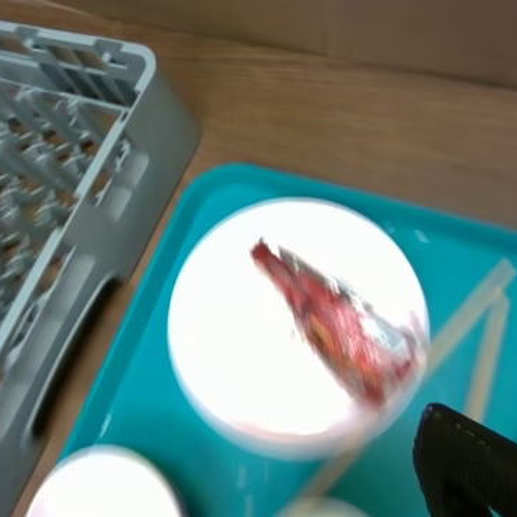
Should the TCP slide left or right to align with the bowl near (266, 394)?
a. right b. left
a
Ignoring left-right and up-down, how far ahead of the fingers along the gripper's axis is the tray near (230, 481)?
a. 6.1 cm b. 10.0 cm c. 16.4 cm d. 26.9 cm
c
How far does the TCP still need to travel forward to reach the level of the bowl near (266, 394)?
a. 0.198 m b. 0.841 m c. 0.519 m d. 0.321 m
a
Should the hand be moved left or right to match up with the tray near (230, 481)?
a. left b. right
b
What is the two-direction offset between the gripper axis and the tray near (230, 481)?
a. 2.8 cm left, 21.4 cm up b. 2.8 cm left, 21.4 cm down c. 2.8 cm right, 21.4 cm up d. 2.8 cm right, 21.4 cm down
d
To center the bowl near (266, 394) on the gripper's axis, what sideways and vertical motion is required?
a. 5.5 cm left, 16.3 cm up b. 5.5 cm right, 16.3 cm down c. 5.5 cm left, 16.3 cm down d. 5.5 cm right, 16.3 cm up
b
